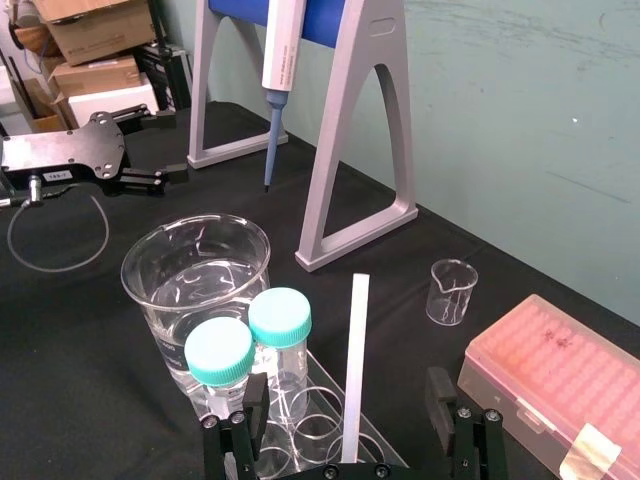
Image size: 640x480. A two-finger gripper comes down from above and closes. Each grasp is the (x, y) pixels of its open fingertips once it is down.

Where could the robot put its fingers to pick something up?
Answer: [[415, 287], [481, 307]]

